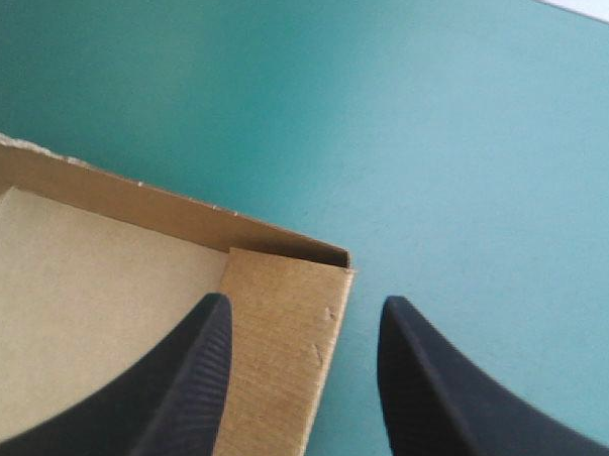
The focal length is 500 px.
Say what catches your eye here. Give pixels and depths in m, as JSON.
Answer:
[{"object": "box", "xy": [78, 303], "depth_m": 0.364}]

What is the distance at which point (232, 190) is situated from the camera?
15.11 inches

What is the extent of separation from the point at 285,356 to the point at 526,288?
19.6cm

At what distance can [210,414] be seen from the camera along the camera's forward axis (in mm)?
102

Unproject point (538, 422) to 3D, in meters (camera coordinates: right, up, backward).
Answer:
(0.033, -0.027, -0.073)

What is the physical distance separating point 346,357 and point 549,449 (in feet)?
0.971

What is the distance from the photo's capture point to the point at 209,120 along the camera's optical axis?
15.65 inches

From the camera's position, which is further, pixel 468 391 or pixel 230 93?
pixel 230 93

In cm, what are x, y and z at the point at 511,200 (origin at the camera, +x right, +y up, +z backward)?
(15.4, 2.1, -37.5)

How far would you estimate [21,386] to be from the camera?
35.0 centimetres

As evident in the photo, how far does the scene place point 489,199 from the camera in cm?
37.5

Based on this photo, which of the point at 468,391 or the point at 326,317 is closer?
the point at 468,391

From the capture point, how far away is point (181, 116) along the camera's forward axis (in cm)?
39.9

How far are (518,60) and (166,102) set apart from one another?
0.287 meters

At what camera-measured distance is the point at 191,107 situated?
1.314 ft

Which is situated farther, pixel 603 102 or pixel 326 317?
pixel 603 102

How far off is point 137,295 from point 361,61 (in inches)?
9.96

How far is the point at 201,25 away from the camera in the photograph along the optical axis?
0.417 meters
